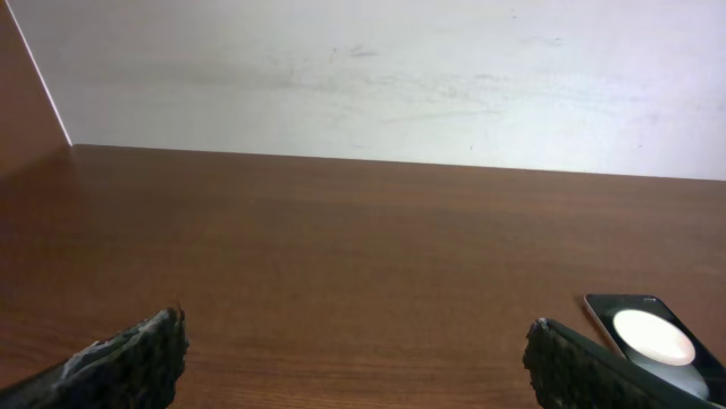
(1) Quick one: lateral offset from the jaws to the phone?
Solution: I'd say 9.5 inches right.
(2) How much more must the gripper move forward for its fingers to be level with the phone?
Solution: 6.6 inches more.
